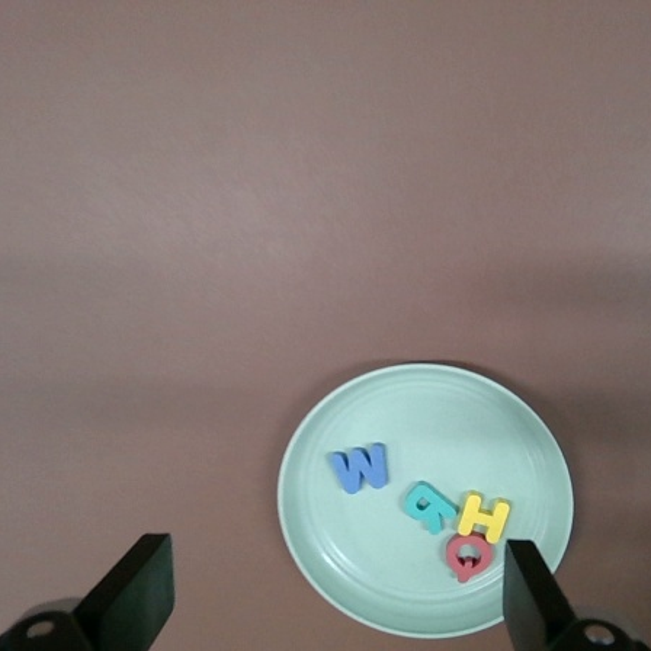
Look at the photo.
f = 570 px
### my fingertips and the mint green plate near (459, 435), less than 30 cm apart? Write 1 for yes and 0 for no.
1

